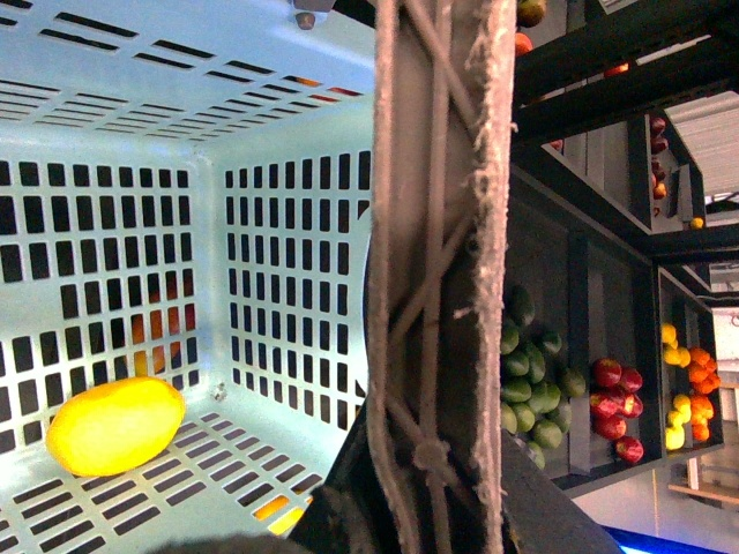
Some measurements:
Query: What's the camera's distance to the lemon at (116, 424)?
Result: Around 291 mm.
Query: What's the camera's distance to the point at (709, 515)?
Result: Around 63 mm.
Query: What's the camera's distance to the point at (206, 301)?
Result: Around 371 mm.
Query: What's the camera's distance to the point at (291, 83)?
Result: Around 228 mm.
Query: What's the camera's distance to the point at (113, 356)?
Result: Around 328 mm.
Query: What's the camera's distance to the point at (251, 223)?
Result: Around 347 mm.
